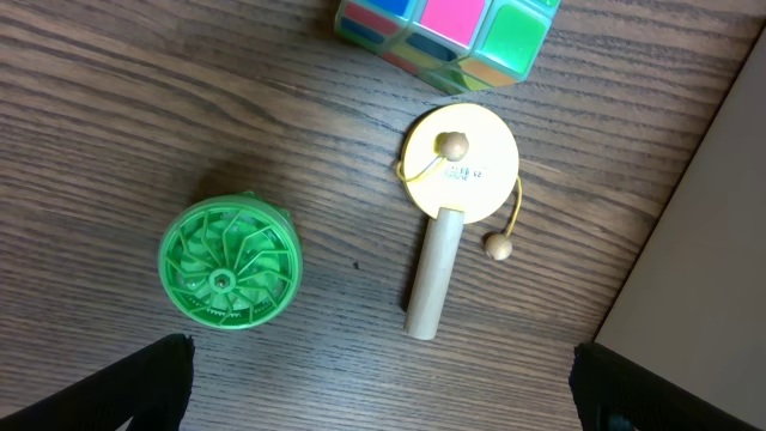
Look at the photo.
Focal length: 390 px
> To centre the green ribbed toy by extending the frame, which side should I extend, left or right?
Left
> If the camera photo were rotated 180 degrees, which side of the pastel puzzle cube at (463,42) would the green ribbed toy appear on: left or right?
Right
> Cropping away the upper part of the picture bit by bit, which of the pastel puzzle cube at (463,42) or the green ribbed toy is the last to remain?
The green ribbed toy
